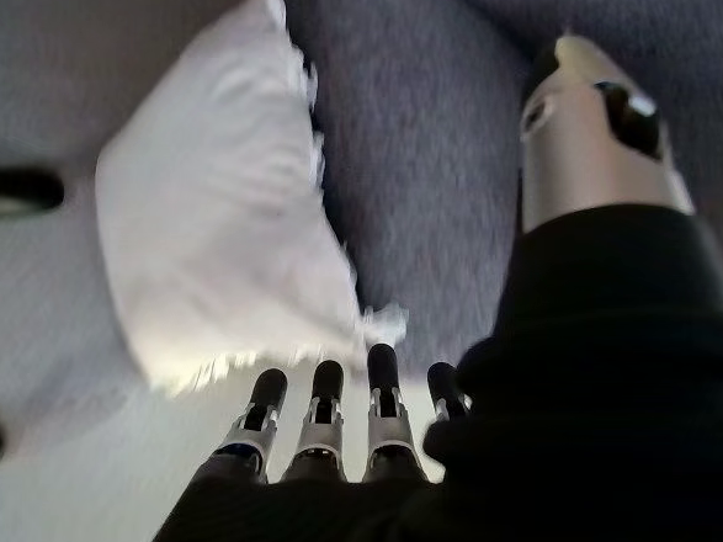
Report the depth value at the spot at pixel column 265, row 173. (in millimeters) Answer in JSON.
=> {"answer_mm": 378}
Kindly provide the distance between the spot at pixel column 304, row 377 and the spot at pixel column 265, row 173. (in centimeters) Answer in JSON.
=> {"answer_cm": 39.5}
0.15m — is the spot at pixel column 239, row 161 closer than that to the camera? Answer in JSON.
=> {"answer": false}
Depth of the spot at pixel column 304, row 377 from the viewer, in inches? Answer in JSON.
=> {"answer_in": 25.8}
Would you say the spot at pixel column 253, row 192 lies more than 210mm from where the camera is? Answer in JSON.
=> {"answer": true}
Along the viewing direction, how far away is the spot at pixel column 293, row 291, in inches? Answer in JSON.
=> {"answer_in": 14.4}
